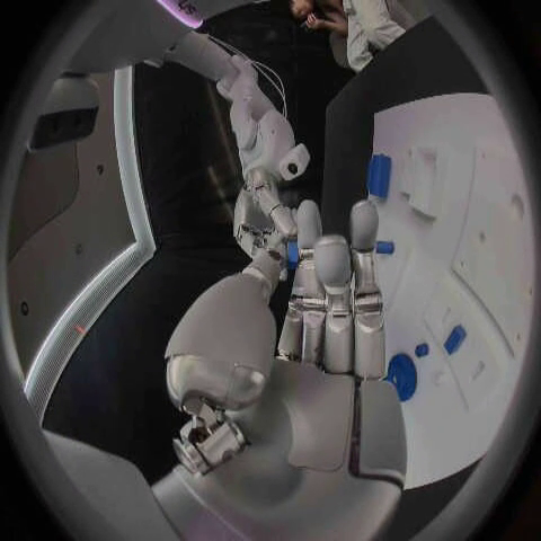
Can you tell how far the point at (184, 245) is from the camera? In centimeters, please. A rough figure will do. Answer in a sentence.
In camera coordinates, the point at (184, 245) has a depth of 174 centimetres.
I want to know how far the point at (196, 211) is from the camera. In centimeters, please. A rough figure will do. Answer in a sentence.
The image puts the point at (196, 211) at a depth of 141 centimetres.
i need the depth for the point at (167, 212)
In centimeters, please. A rough figure will do. Answer in a sentence.
In this image, the depth of the point at (167, 212) is roughly 151 centimetres.
In this image, is the point at (345, 150) over 20 centimetres away from the camera? Write 1 for yes and 0 for no.
1
Who's closer to the camera, the point at (179, 203) or the point at (392, 330)? Answer in a sentence.
Comparing the point at (179, 203) and the point at (392, 330), the smaller distance from the camera belongs to the point at (392, 330).
Let me know the depth of the point at (378, 163). In centimeters, please. A rough figure will do. Answer in a sentence.
The depth of the point at (378, 163) is 19 centimetres.
